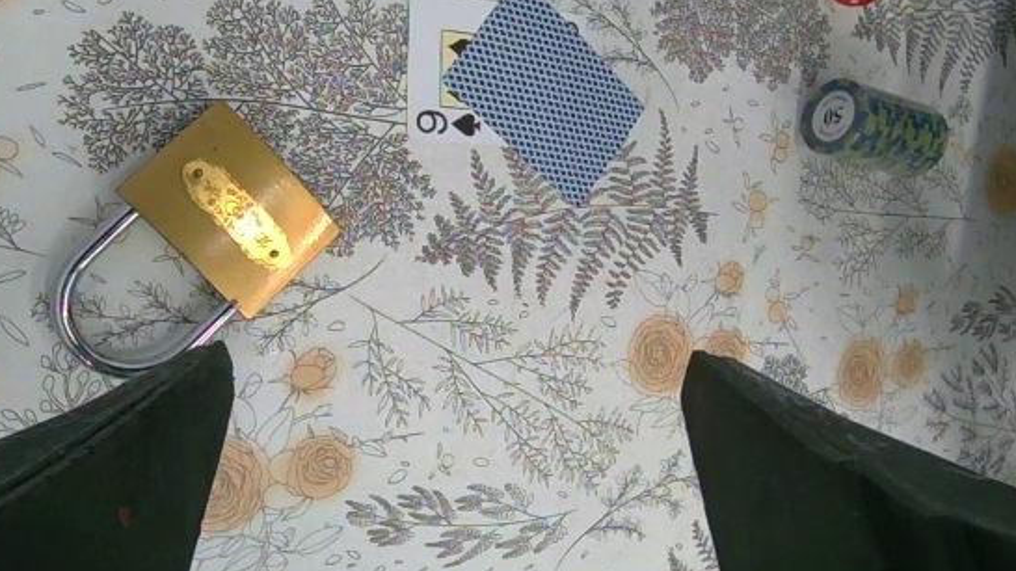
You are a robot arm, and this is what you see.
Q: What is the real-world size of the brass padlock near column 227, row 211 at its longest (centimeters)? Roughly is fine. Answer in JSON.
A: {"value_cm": 10}
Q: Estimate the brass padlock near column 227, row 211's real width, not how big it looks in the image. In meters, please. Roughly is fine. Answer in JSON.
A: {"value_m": 0.06}
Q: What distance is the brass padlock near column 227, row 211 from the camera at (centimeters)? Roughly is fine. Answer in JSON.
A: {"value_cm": 29}
